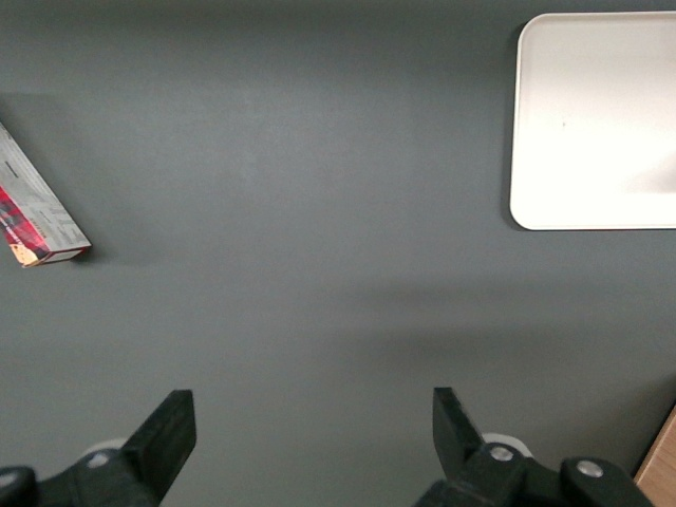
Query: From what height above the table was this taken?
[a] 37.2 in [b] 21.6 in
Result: [b]
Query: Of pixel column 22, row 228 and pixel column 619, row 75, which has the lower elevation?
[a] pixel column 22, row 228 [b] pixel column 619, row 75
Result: [b]
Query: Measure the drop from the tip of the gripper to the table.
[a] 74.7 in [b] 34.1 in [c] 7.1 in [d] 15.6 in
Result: [d]
